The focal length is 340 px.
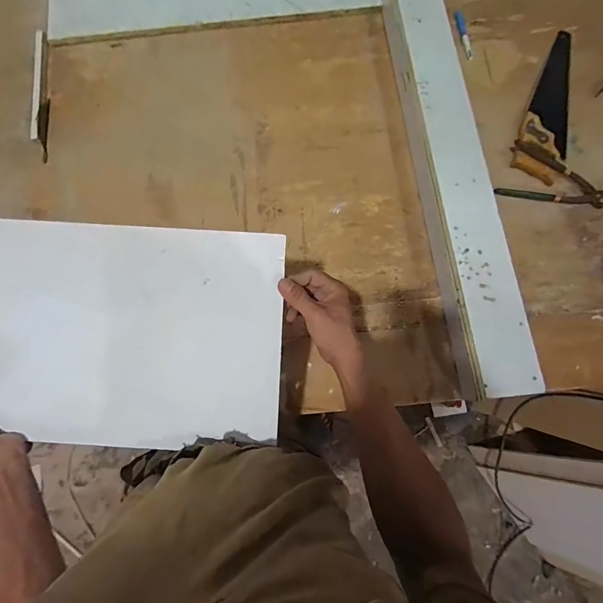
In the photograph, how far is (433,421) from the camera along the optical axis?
1.366m

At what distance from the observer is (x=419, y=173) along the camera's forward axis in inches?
27.71

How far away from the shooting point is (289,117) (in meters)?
0.766

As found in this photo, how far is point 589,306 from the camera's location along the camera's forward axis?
0.672 m

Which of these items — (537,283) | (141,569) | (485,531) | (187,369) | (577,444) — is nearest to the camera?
(141,569)

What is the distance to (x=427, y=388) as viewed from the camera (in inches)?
24.38

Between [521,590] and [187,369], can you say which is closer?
[187,369]

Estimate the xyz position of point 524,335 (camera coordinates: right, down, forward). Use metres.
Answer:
(0.411, 0.063, 0.629)

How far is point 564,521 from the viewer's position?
130.9cm

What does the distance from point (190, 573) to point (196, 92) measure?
877 mm

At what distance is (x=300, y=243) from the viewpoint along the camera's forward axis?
27.09 inches

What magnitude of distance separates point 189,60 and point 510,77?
73.5 cm

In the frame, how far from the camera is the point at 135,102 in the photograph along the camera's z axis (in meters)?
0.763

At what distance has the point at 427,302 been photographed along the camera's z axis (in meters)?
0.657

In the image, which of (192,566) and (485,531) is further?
(485,531)

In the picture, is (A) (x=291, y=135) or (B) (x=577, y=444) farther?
(B) (x=577, y=444)

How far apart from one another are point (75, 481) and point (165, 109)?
1350mm

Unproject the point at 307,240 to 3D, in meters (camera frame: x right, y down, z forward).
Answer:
(0.011, -0.123, 0.689)

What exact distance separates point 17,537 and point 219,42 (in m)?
0.972

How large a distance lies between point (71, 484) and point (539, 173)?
1.763m

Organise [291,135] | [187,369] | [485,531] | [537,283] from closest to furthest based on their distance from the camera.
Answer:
[187,369]
[537,283]
[291,135]
[485,531]

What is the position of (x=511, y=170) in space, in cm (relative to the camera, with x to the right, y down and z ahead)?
(44.9, -28.0, 72.8)

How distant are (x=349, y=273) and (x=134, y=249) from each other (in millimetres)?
392
